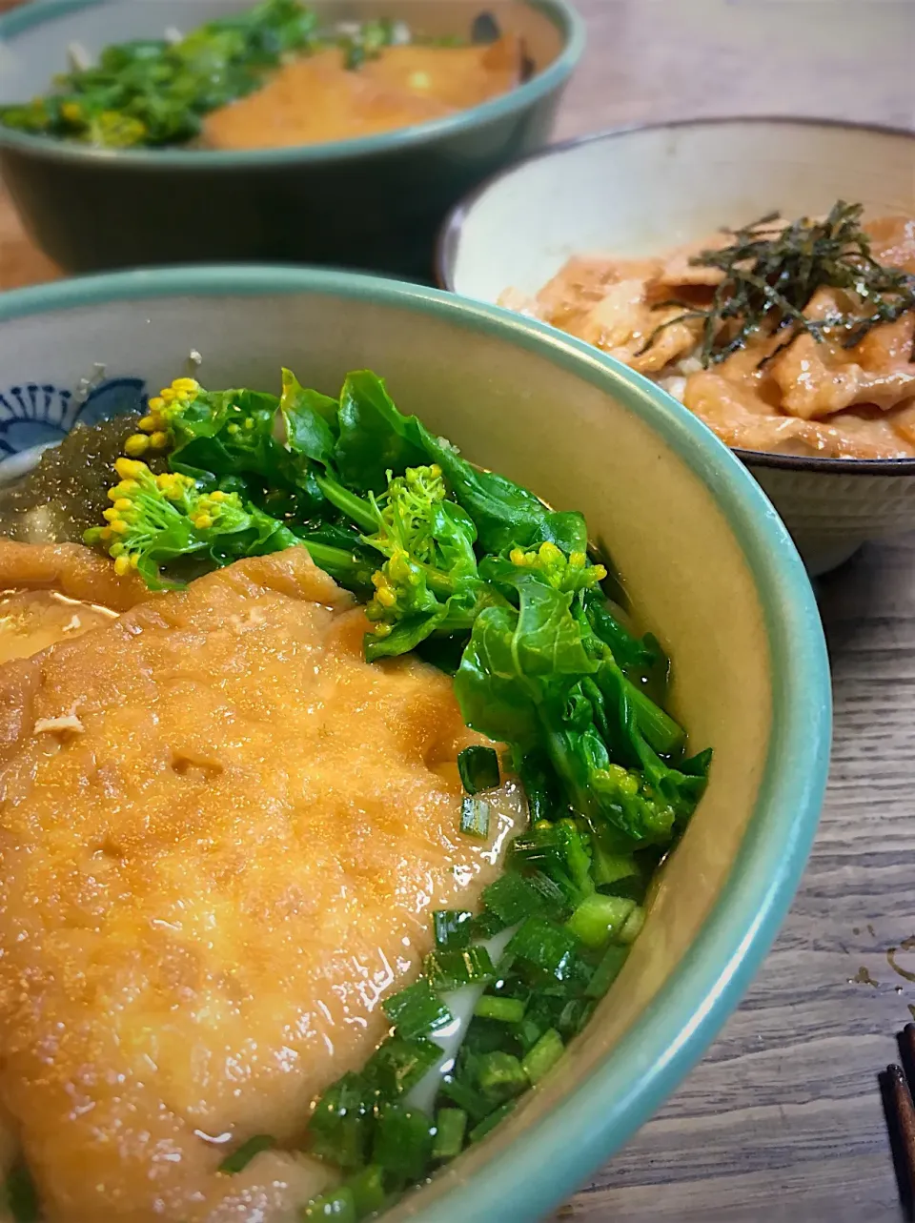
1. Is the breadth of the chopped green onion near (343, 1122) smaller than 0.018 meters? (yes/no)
Yes
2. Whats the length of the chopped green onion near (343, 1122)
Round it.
0.01 meters
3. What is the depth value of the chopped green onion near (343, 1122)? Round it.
0.17 meters
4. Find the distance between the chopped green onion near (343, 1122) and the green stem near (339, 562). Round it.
0.09 meters
